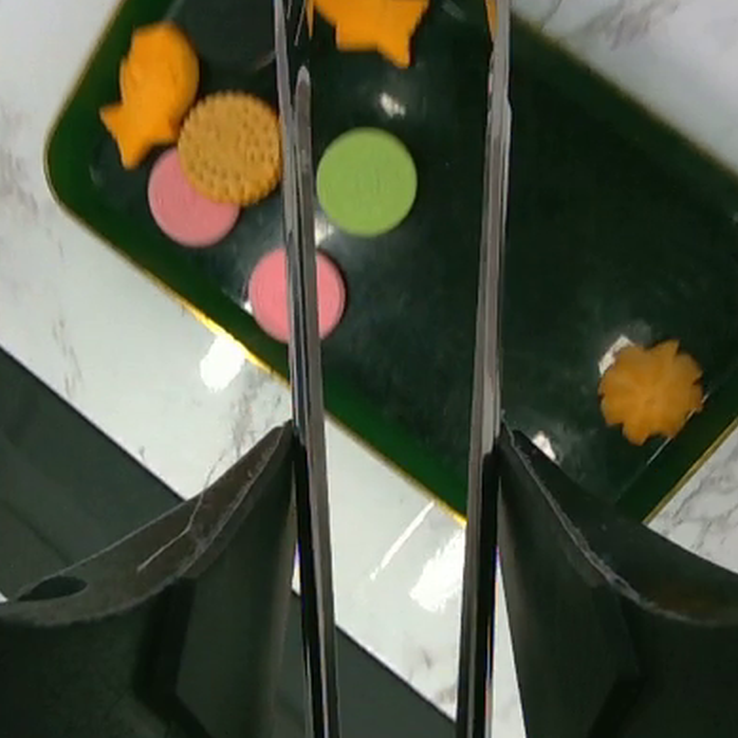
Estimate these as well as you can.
Input: Suppose the frame gets spun around a half turn. Would the pink cookie located at (194, 221) then be to the right or left of the orange flower cookie located at (649, 391)?
A) left
B) right
Output: B)
Input: If the camera pans steadily, which direction, right or left, makes the orange flower cookie located at (649, 391) drop out of view soonest?
A) left
B) right
Output: A)
Input: Viewed in portrait after an anticlockwise quarter-turn, does the pink cookie located at (194, 221) lie toward the top or bottom?
A) top
B) bottom
Output: B)
